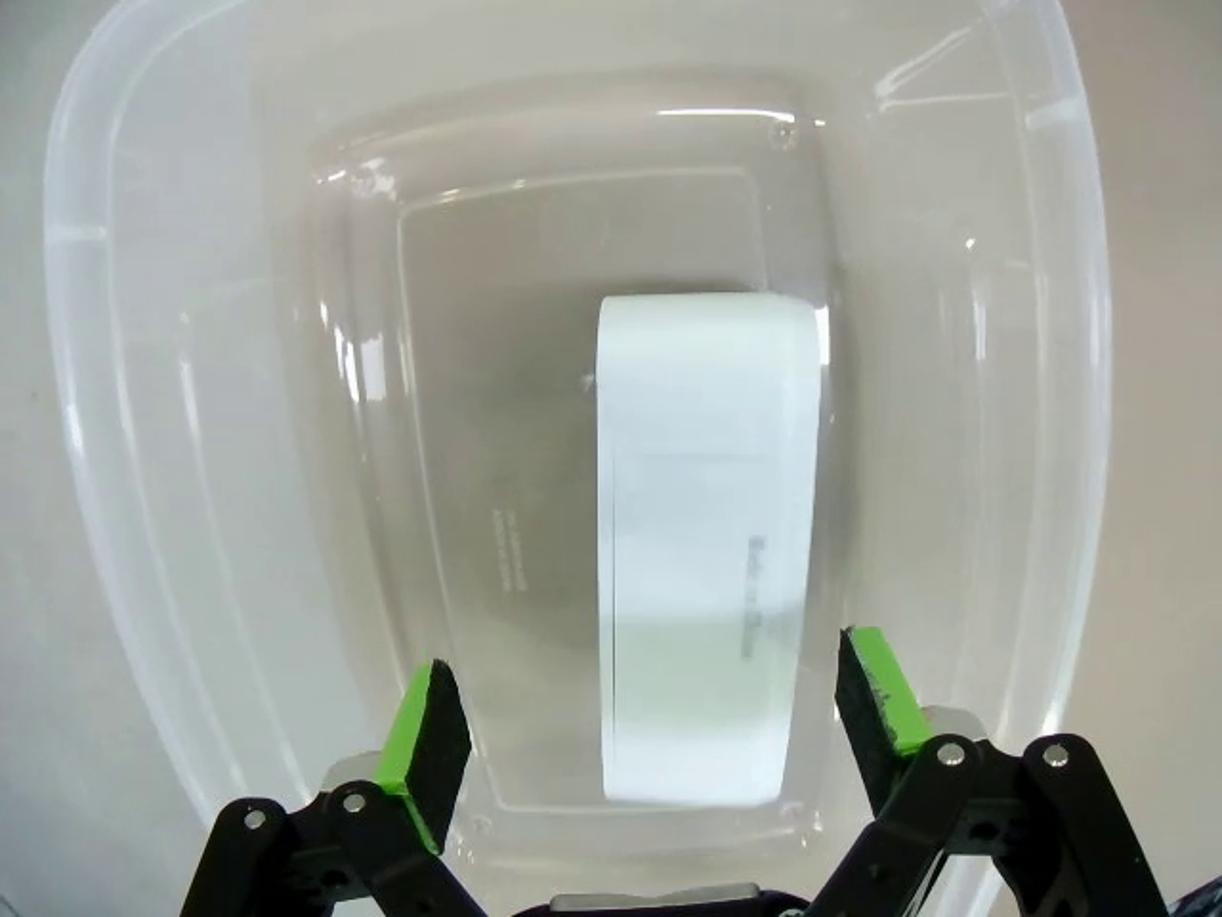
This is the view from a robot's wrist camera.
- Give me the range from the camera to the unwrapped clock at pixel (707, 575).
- 14.9 cm.
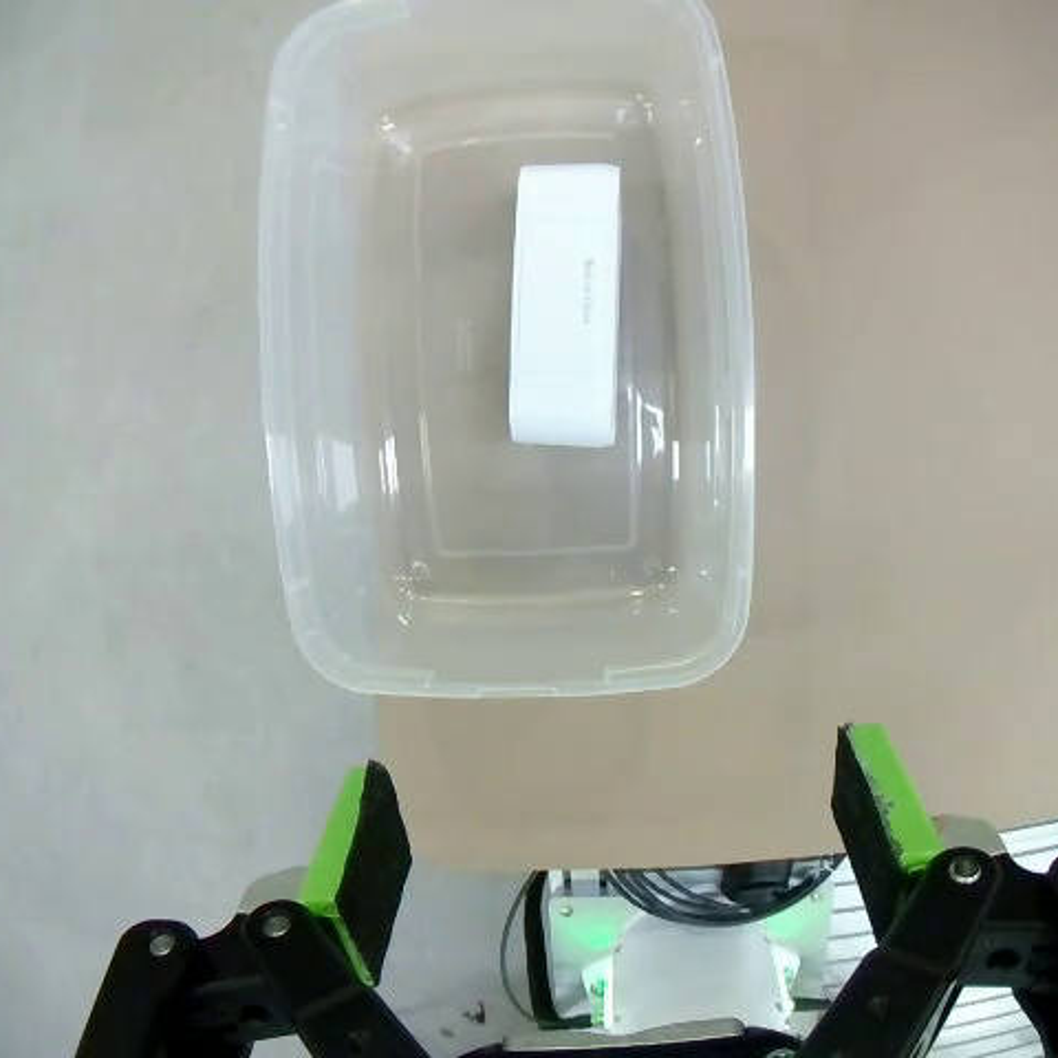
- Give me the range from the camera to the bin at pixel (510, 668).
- 36.5 cm.
